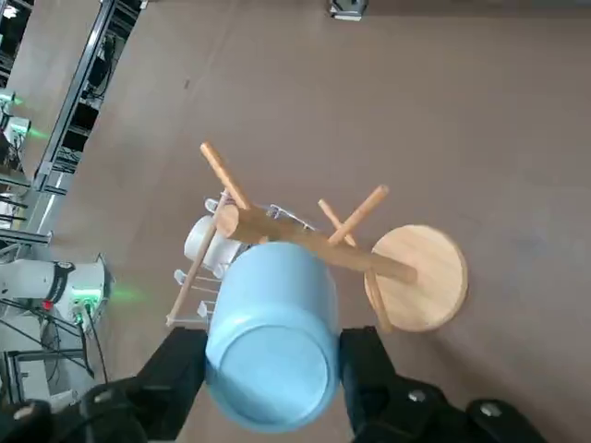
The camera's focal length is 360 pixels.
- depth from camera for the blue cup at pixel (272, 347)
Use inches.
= 5.0
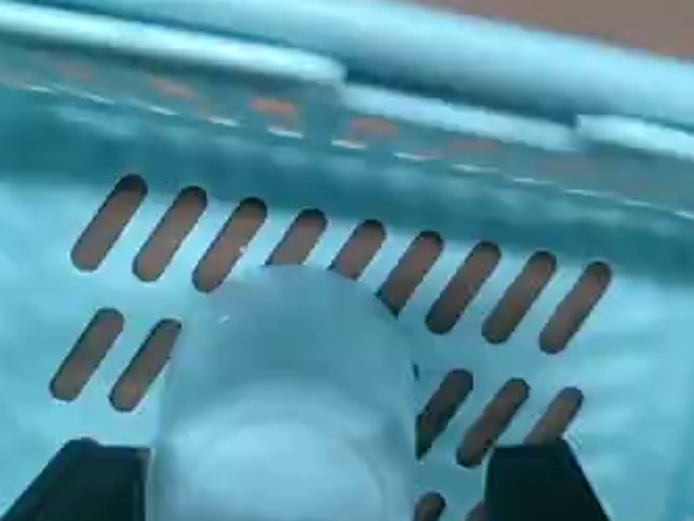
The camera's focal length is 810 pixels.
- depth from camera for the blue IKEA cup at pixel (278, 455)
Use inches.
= 6.3
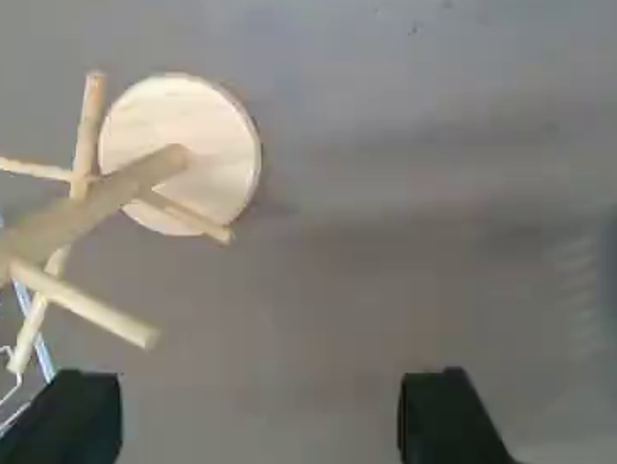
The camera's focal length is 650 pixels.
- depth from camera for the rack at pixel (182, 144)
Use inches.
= 22.9
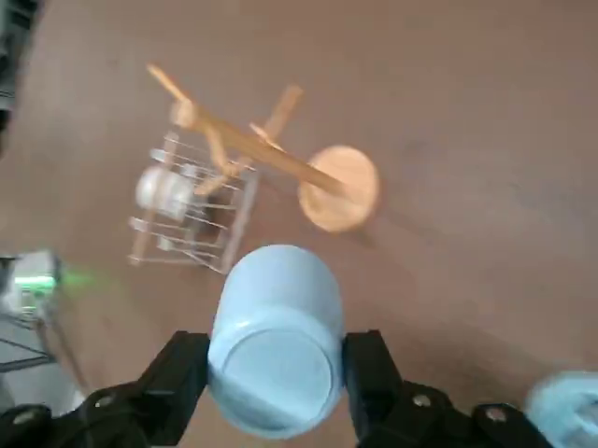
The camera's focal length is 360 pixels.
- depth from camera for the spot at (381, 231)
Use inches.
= 23.1
